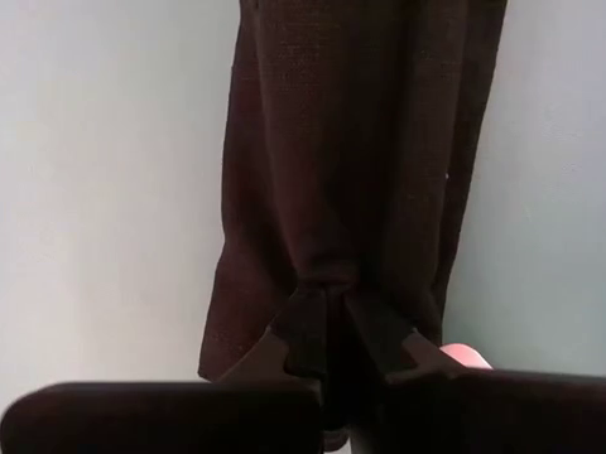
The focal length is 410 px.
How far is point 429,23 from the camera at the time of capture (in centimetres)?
9.6

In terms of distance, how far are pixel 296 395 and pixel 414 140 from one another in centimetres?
8.0

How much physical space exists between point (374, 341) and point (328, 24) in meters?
0.07

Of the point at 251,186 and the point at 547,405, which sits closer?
the point at 547,405

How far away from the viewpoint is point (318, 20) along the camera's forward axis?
3.66 inches

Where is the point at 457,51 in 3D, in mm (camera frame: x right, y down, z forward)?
(37, -42, 98)

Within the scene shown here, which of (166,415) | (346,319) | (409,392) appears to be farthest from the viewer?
(346,319)

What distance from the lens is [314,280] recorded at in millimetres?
102

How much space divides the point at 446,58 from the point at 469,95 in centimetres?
1.6

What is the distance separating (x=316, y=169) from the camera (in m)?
0.10

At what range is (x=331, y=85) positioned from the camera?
0.317ft

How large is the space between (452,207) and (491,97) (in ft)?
0.10

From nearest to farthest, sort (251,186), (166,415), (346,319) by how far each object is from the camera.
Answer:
(166,415) < (346,319) < (251,186)

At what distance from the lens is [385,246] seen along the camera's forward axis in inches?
4.26

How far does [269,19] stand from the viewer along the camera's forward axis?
9.5 centimetres

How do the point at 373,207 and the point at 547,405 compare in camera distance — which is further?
the point at 373,207

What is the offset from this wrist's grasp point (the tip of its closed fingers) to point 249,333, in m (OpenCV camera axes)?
(-0.021, 0.012, 0.010)

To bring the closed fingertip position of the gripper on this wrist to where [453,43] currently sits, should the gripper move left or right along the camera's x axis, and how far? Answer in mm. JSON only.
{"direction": "right", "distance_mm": 30}

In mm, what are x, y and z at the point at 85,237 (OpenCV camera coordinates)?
(-71, 4, 129)

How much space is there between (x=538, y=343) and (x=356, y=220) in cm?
6.6

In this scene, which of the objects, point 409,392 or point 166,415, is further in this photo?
point 409,392

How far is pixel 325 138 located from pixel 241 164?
0.03m

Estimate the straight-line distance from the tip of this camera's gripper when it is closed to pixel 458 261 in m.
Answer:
0.04

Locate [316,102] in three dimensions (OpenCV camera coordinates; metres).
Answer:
(0.003, -0.029, 0.097)

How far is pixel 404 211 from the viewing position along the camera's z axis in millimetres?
105

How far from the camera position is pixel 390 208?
0.11 m
